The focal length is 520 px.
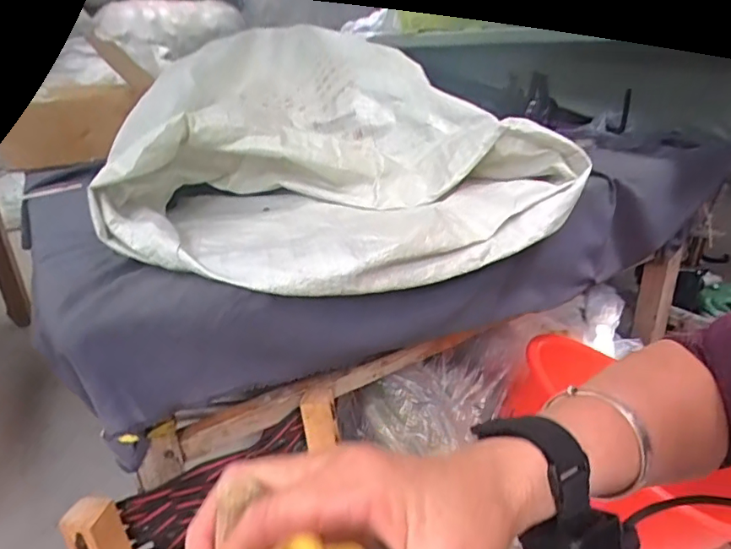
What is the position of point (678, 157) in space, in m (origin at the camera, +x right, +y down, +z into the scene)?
(0.484, -0.181, 0.813)

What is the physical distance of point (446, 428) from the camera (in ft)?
2.001

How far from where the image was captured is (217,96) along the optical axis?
0.823 metres

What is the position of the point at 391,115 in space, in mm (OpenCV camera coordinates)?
(36, -225, 743)

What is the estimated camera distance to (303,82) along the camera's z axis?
0.816m

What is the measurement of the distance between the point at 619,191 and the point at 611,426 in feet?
1.732

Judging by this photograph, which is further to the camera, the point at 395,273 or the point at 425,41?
the point at 425,41

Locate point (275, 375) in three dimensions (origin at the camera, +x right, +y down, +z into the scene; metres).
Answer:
(-0.087, 0.098, 0.509)

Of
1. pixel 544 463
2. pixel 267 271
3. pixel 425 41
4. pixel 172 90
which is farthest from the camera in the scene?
pixel 425 41

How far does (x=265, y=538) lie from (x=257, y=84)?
810mm

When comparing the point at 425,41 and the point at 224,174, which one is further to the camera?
the point at 425,41

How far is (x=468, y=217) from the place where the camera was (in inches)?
22.57

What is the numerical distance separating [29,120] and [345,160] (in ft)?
2.282

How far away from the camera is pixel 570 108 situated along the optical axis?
0.994 m

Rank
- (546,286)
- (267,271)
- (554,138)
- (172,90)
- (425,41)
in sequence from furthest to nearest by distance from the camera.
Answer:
1. (425,41)
2. (172,90)
3. (546,286)
4. (554,138)
5. (267,271)

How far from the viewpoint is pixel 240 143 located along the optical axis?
557 millimetres

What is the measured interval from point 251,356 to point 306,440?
0.139m

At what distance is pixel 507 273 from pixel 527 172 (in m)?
0.132

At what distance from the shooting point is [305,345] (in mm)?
510

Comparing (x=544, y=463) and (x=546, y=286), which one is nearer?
(x=544, y=463)

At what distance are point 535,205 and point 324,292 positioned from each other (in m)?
0.268

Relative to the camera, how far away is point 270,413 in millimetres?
564

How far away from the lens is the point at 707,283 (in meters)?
1.078
